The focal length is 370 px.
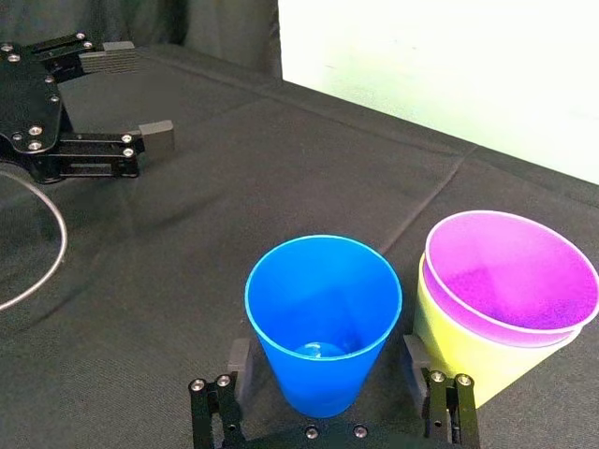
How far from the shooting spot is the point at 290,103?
0.47 m

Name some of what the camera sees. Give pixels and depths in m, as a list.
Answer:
- blue cup (323, 324): 0.209 m
- worktop (282, 168): 0.361 m

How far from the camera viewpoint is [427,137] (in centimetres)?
39.7

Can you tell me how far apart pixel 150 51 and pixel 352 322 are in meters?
0.63

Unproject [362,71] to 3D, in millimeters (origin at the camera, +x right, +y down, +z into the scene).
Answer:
(120, -321, 741)

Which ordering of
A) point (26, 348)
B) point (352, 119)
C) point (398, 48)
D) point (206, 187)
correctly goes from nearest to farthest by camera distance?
point (26, 348)
point (206, 187)
point (352, 119)
point (398, 48)

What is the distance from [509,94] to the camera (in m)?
0.58

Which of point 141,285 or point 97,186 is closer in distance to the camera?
point 141,285

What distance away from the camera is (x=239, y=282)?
25.8cm

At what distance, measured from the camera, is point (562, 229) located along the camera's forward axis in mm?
290

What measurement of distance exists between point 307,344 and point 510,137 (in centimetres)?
56.6

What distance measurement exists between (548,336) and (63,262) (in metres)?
0.30

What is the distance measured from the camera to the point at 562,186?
329mm

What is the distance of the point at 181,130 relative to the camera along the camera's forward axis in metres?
0.42

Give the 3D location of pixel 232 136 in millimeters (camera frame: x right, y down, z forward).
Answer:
(-78, -105, 410)

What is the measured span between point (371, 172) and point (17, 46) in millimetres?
276

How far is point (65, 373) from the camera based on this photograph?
21.1cm
